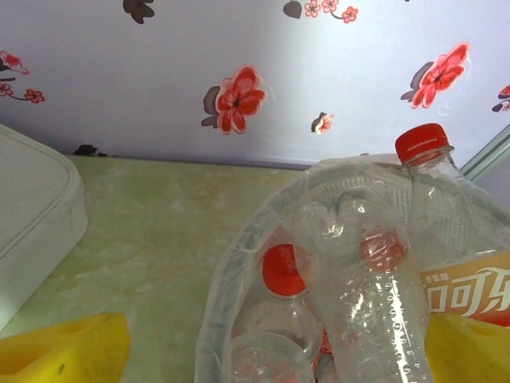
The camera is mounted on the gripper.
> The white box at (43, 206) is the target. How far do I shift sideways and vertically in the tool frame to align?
22.5 cm to the left, 8.5 cm down
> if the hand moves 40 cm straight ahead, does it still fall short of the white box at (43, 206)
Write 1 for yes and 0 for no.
0
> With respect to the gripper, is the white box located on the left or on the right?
Left
